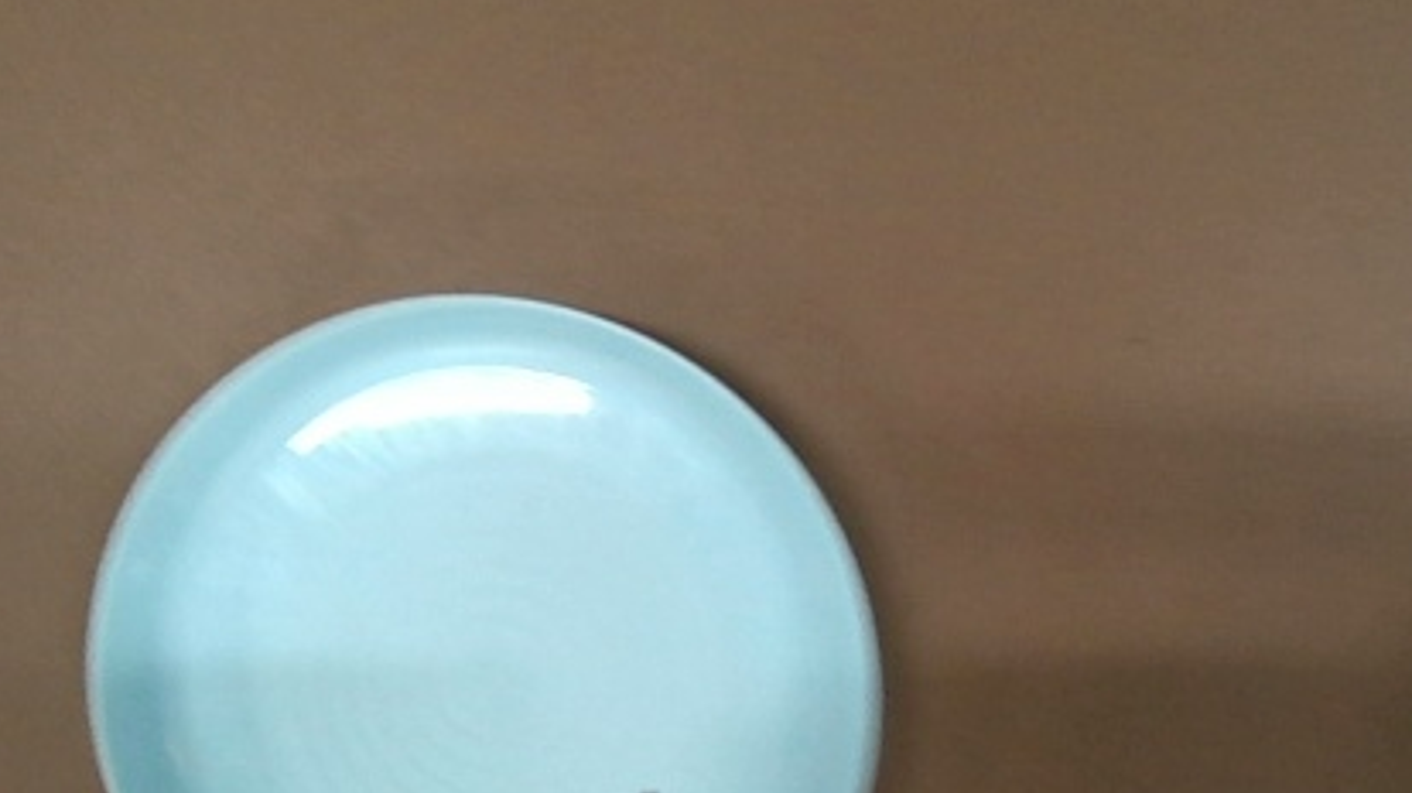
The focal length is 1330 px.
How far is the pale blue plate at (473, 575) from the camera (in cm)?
31.5
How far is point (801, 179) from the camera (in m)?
0.312
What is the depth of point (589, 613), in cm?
32.0
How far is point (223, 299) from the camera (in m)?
0.319
